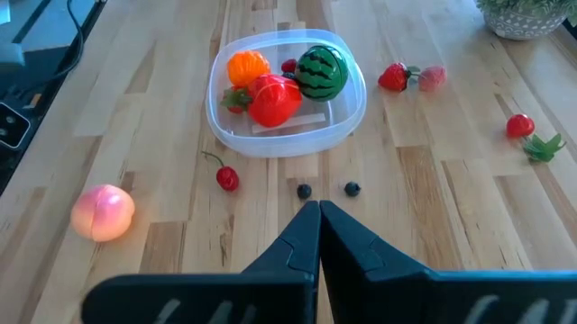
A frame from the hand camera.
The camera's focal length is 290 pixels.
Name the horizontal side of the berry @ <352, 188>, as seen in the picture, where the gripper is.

left

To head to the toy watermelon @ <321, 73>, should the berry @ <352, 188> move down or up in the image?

up

